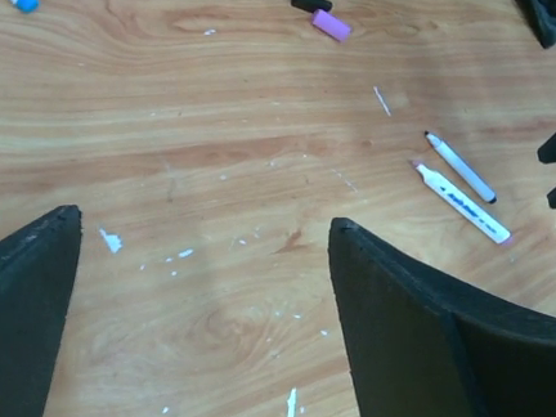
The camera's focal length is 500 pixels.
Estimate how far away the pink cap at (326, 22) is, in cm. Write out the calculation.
Physical size ≈ 3.2 cm
Endpoints: (313, 14), (347, 35)
Size in pixels = √((347 − 313)² + (35 − 14)²) = 40 px
Depth = focal length × physical size / size in pixels = 500 × 3.2 / 40 = 40.0 cm
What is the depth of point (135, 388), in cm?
24.1
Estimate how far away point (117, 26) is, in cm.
30.6
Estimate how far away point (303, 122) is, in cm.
35.2
